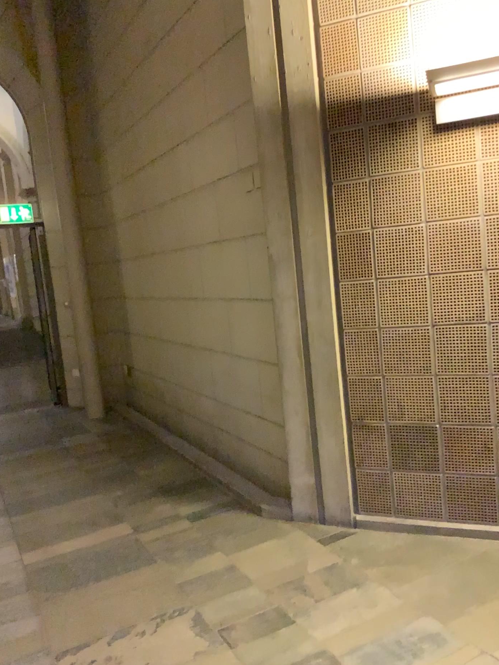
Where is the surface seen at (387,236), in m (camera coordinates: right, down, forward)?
(0.69, -0.48, 2.87)

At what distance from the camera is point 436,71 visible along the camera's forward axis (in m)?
2.43

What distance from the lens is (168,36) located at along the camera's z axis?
4.32m

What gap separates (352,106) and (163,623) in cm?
251

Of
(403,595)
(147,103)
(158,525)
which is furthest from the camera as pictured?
(147,103)

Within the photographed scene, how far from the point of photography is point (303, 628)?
2290 millimetres

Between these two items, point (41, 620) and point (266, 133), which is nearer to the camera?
point (41, 620)

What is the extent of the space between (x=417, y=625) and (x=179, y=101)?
3.71 metres

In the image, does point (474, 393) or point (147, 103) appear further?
point (147, 103)

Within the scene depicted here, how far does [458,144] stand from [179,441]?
3.27 meters

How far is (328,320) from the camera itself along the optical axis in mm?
3018

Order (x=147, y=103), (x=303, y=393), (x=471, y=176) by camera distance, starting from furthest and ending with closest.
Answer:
(x=147, y=103)
(x=303, y=393)
(x=471, y=176)

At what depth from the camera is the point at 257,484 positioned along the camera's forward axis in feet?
12.9

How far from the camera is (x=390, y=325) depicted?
2932 millimetres

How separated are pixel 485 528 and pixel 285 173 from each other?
2.04 meters

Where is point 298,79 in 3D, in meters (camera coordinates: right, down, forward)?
(0.25, -1.27, 2.87)

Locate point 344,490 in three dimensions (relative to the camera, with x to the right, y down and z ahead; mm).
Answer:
(512, 851, 3130)

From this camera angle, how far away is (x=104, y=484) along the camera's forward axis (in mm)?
4073

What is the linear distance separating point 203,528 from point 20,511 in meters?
1.29

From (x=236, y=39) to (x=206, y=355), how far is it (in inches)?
87.5

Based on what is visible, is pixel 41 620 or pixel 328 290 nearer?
pixel 41 620

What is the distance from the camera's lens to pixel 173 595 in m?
2.62

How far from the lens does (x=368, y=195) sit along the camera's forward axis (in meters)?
2.87
